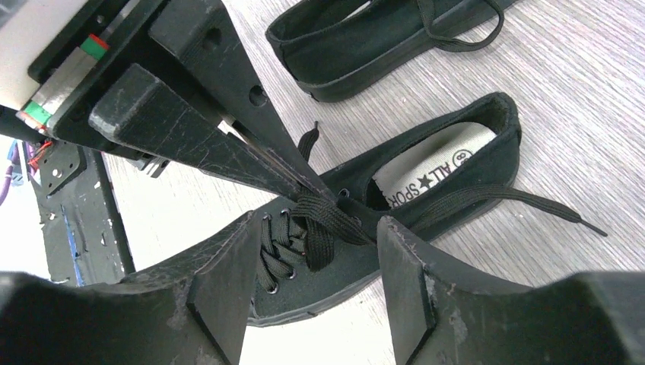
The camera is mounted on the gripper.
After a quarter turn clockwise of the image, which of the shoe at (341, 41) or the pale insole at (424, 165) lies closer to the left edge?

the pale insole

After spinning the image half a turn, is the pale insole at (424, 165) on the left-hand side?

yes

